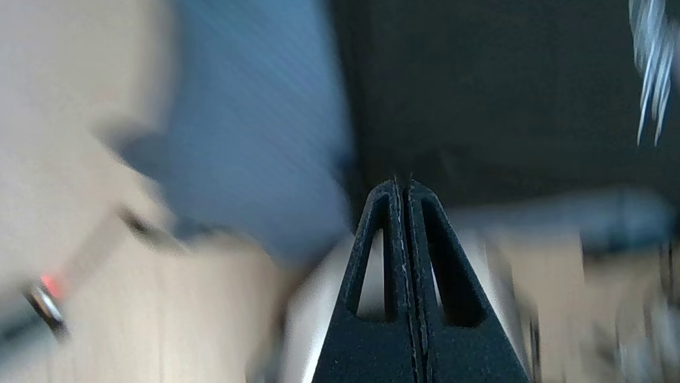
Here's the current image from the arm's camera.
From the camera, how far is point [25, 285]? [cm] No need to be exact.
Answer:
approximately 81 cm
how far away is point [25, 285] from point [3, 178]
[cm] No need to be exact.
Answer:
approximately 20 cm
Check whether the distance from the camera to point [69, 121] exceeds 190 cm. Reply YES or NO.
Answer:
NO
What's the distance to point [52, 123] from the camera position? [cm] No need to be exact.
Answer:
approximately 81 cm
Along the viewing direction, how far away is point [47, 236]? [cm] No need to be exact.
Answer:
approximately 82 cm
